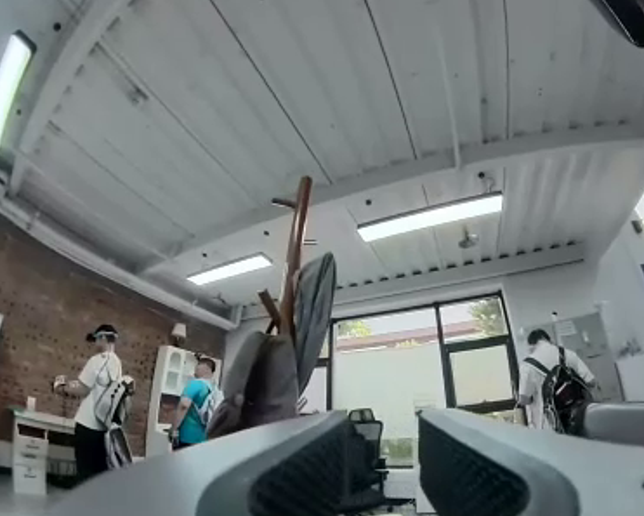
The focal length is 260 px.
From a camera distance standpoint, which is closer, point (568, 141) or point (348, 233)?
point (568, 141)

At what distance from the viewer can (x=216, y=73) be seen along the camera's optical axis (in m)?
1.557

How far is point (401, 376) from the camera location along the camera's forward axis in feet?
10.319

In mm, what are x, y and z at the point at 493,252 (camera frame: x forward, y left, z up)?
(2922, -2202, 113)

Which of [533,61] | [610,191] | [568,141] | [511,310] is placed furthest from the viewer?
[511,310]

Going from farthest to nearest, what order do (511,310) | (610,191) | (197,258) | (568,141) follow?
(197,258)
(511,310)
(610,191)
(568,141)

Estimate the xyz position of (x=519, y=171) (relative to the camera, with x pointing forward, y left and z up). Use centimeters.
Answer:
(185.5, -168.9, 83.2)

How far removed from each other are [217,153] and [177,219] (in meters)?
1.122

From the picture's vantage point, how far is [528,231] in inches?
98.53

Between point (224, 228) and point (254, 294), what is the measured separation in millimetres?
1818

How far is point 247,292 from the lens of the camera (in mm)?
4364

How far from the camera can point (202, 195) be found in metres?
2.540

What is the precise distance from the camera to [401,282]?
11.540ft

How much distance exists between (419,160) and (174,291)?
3891 millimetres

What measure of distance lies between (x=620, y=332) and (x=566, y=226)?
4.950 ft

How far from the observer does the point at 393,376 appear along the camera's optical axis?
3.197m

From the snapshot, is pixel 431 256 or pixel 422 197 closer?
pixel 422 197

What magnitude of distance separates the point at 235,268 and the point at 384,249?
1693 mm

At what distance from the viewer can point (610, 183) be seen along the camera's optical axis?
1.641 meters

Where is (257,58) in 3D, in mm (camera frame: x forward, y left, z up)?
(1465, 444, 1215)

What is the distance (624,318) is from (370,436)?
3.500m

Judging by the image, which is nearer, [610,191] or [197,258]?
[610,191]

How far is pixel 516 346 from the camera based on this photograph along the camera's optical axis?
8.339 ft
